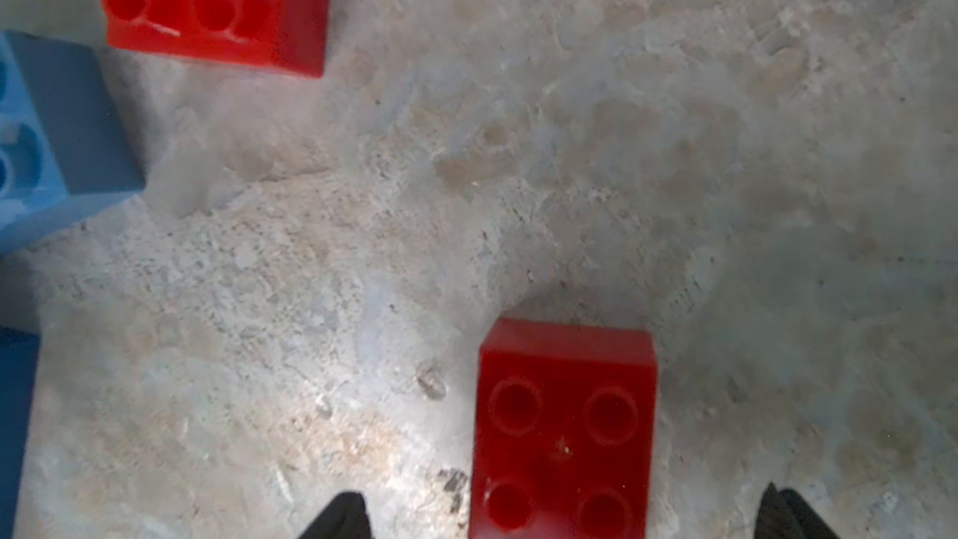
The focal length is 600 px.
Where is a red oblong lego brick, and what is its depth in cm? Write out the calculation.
Position in the image: (563, 395)
Edges: (472, 473), (649, 486)
Apparent span = sqrt((649 - 472)^2 + (486 - 473)^2) = 177 px
Real span: about 3.1 cm
Depth = focal length * real span / apparent span = 600 * 3.1 / 177 = 10.5 cm
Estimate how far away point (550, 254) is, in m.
0.12
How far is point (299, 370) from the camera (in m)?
0.13
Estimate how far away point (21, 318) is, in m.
0.13
